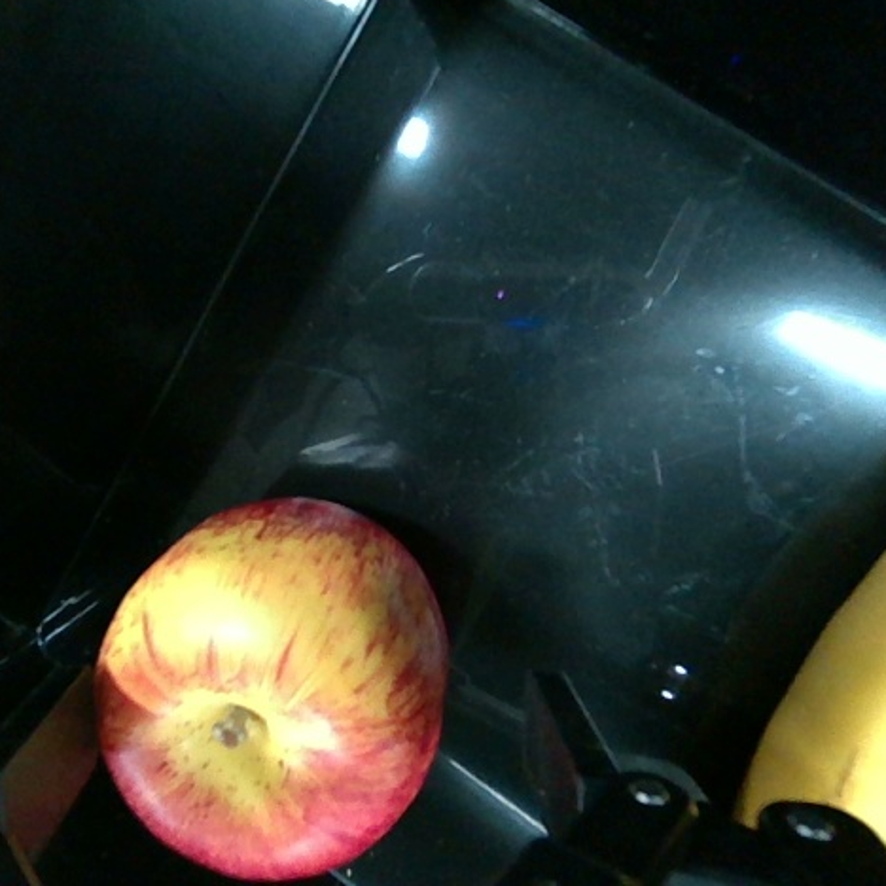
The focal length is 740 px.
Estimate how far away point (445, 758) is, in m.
0.198
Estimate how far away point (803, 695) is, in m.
0.155
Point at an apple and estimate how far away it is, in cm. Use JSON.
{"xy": [271, 678], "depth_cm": 12.9}
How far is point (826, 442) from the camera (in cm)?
16.0
